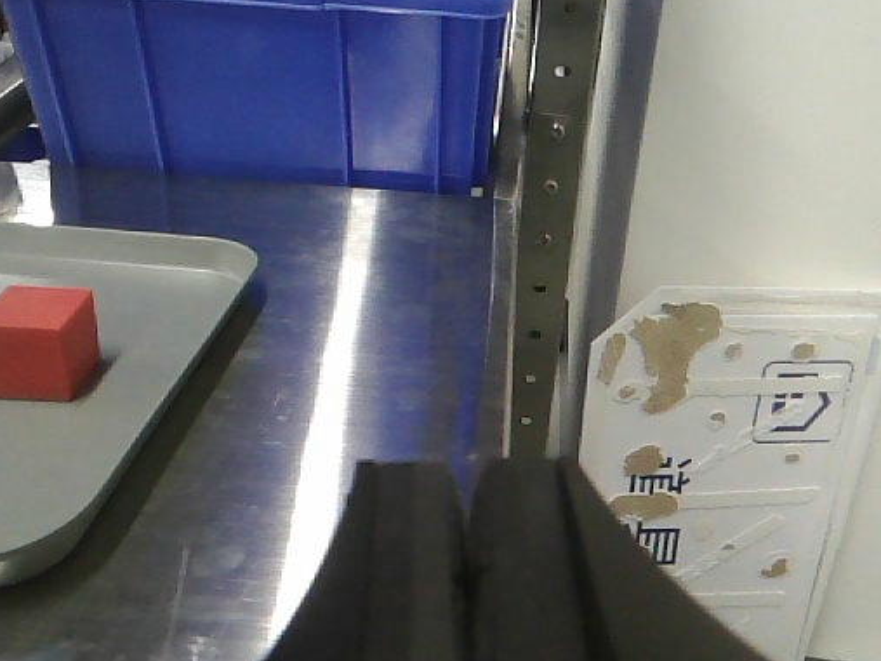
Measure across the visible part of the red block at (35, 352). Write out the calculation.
Actual size: about 4.8 cm
Edge pixels: (35, 286), (35, 400)
Size in the image = 400 - 286 = 114 px
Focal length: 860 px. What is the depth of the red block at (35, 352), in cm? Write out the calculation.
Distance from the camera = focal length * actual size / size in the image = 860 * 4.8 / 114 = 36.2 cm
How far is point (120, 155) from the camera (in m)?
0.620
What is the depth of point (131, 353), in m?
0.393
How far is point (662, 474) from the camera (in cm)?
91.0
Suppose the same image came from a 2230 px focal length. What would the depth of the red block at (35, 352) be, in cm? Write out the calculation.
Distance from the camera = focal length * actual size / size in the image = 2230 * 4.8 / 114 = 93.9 cm
